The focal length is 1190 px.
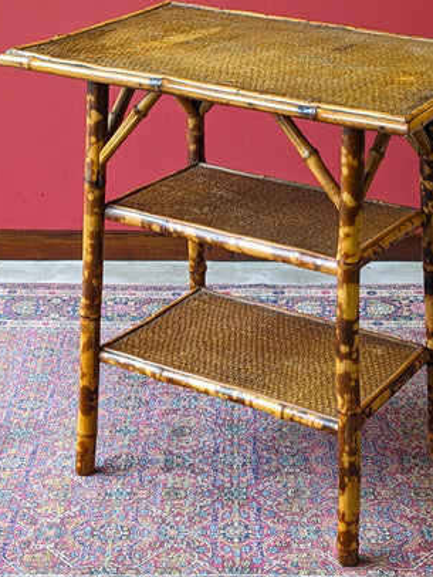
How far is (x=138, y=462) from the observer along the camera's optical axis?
2679 mm

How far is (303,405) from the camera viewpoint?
92.2 inches

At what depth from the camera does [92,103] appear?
7.60 feet

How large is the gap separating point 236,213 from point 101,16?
1250 millimetres

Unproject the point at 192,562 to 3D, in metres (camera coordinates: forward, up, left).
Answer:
(2.36, -0.54, 0.05)

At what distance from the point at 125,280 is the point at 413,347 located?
1203mm

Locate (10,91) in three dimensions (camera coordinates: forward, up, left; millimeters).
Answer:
(3501, 575, 601)

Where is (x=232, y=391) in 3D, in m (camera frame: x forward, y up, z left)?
(2.41, -0.21, -0.03)

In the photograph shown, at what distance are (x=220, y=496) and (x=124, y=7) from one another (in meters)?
1.55

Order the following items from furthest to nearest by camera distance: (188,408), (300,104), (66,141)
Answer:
(66,141) > (188,408) > (300,104)

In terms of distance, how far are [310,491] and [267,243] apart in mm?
627

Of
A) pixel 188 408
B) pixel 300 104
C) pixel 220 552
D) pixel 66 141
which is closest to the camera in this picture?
pixel 300 104

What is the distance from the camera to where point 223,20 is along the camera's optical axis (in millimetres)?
2617

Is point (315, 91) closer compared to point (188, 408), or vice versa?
point (315, 91)

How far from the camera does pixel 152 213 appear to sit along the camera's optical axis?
2.38 m

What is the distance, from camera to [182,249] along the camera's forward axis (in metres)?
3.68

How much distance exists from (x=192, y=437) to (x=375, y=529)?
521 mm

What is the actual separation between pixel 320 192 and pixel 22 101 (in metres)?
1.29

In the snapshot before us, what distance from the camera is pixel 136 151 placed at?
140 inches

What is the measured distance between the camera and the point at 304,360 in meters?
2.55

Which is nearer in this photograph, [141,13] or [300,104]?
[300,104]

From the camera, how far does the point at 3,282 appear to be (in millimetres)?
3520

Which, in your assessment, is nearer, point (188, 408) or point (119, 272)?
point (188, 408)
